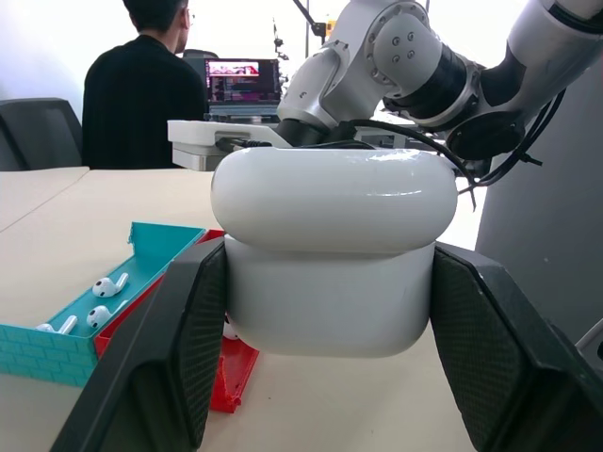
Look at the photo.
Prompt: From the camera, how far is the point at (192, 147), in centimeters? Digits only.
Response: 21

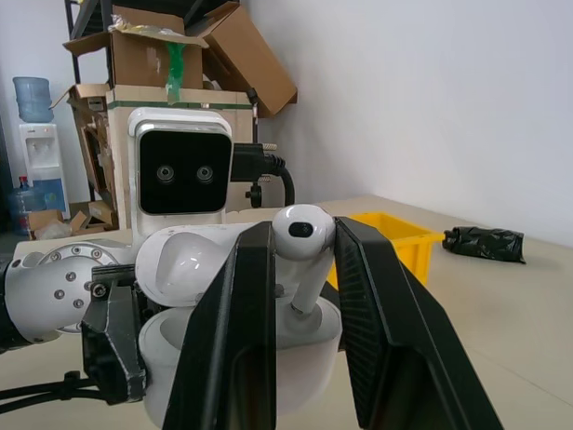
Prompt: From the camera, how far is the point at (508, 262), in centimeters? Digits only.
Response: 58

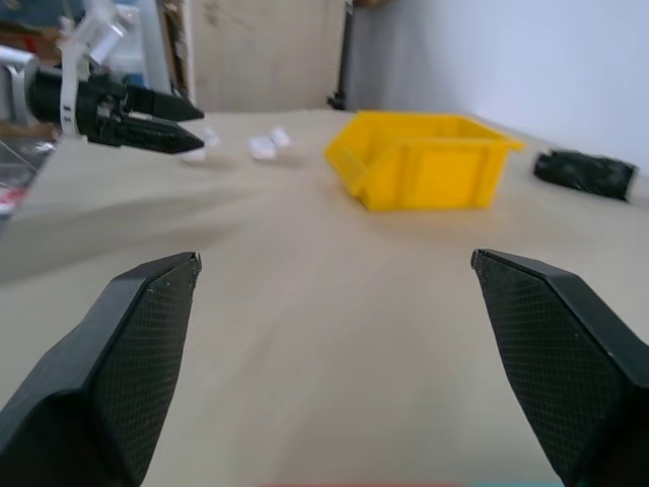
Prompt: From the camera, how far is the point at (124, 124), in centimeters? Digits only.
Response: 33

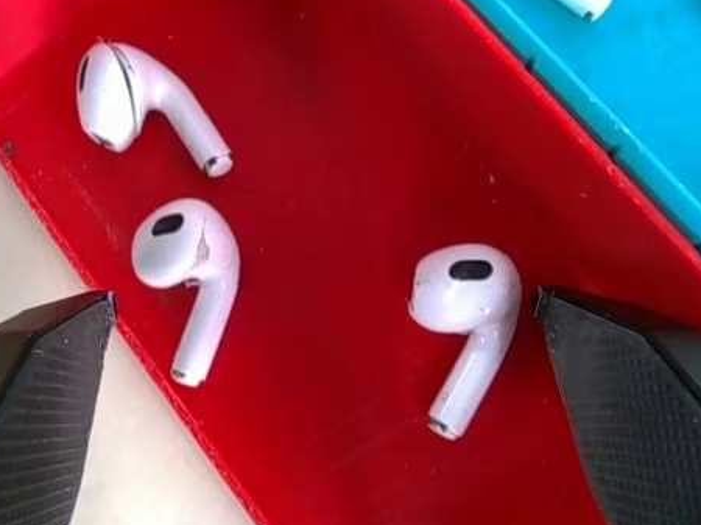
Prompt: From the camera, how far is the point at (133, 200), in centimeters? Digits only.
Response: 13

